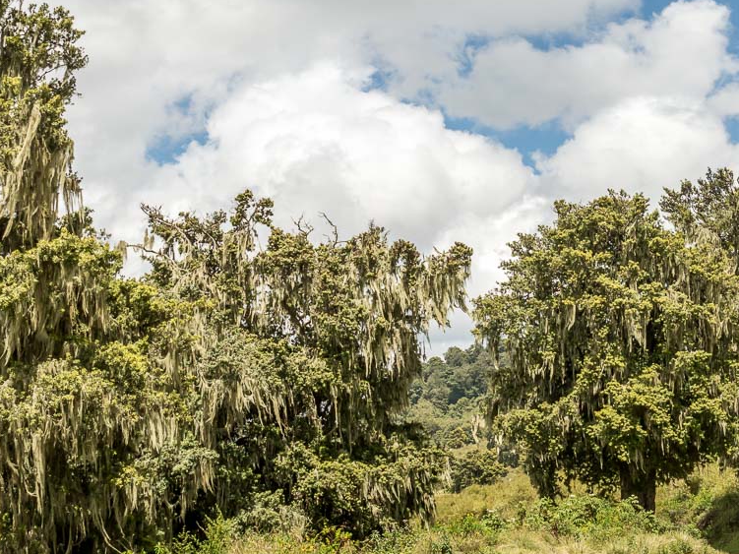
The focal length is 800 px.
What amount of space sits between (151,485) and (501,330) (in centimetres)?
1517

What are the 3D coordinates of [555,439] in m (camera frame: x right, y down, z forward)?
(6.40, 5.60, 27.80)

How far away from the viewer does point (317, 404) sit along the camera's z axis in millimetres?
24547

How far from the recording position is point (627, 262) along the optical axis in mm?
28522

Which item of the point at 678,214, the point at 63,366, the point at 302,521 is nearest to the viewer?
the point at 63,366

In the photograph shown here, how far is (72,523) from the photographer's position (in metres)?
16.5

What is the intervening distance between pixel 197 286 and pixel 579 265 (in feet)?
43.4

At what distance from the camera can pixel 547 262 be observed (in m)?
28.7

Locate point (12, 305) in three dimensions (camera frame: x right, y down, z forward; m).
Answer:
(-6.84, 0.55, 15.11)

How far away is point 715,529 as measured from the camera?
34.0 meters

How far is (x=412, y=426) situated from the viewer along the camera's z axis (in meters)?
25.1

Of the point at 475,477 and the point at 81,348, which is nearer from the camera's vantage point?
the point at 81,348

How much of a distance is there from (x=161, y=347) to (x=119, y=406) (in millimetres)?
2452

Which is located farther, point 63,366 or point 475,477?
point 475,477

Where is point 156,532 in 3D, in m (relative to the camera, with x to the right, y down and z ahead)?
(-4.79, 5.77, 17.91)

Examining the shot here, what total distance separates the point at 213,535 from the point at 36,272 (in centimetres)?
682

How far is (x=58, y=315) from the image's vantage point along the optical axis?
15.9 metres

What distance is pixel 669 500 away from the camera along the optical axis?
3978 cm

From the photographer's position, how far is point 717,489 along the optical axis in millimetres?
38196

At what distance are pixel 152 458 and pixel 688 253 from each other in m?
19.3

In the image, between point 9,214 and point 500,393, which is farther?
point 500,393

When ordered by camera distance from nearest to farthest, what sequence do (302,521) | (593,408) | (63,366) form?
(63,366) → (302,521) → (593,408)

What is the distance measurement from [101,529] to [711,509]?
2908cm
